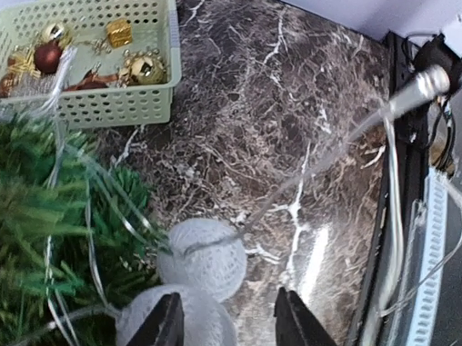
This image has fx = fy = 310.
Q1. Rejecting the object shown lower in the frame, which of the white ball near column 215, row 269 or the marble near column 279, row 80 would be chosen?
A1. The marble.

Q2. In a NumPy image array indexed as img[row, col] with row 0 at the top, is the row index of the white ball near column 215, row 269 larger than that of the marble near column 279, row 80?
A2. Yes.

